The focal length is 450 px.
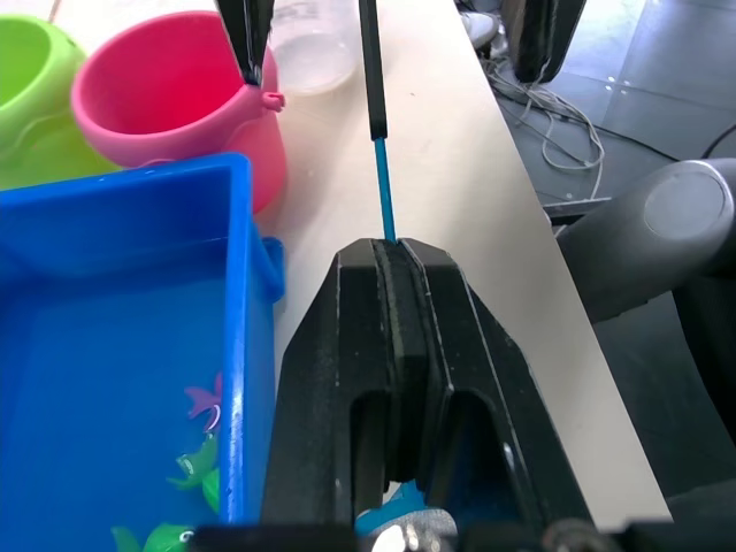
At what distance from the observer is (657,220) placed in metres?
0.38

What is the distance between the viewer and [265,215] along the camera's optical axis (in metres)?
0.30

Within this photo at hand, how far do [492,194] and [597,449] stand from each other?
162mm

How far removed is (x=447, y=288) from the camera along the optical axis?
0.07 m

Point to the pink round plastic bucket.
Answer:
(173, 92)

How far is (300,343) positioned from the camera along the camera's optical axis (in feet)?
0.21

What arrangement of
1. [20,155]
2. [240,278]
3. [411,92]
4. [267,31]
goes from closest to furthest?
[267,31] < [240,278] < [20,155] < [411,92]

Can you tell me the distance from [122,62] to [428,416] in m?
0.29

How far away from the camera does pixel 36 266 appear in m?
0.26

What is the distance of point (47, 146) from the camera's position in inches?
10.15

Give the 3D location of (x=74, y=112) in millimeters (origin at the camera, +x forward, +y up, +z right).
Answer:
(229, 83, -149)

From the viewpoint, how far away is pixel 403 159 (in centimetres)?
31.6

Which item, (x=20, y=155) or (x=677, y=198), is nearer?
(x=20, y=155)

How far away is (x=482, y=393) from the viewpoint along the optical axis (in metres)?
0.06

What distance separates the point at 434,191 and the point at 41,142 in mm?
234

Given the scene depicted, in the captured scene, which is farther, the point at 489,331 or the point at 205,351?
the point at 205,351

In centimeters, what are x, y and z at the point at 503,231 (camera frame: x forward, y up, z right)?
(28.4, 2.7, 8.7)

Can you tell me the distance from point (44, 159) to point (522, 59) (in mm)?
278

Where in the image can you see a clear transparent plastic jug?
(311, 45)
